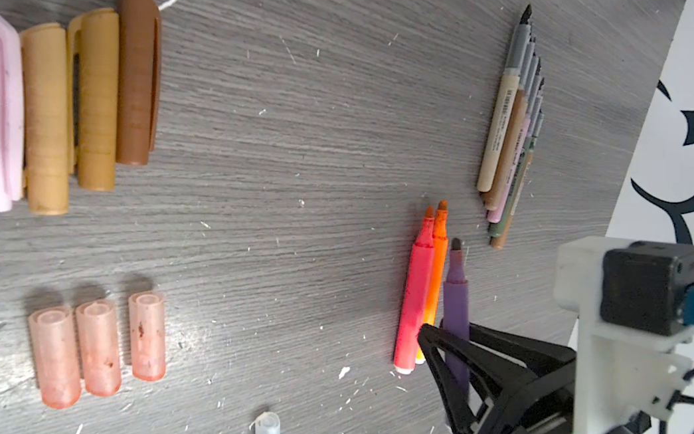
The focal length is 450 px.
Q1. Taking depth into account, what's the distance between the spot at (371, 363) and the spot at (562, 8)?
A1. About 30.9 centimetres

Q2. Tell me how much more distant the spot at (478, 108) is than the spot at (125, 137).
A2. About 20.8 centimetres

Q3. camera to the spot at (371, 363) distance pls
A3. About 33.7 centimetres

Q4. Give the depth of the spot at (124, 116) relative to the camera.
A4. About 15.3 centimetres

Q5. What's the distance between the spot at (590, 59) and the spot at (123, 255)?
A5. About 47.5 centimetres

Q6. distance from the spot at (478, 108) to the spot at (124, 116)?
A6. About 27.2 centimetres

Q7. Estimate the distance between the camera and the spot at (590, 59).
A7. About 49.8 centimetres

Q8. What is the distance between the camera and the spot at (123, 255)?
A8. About 17.3 centimetres

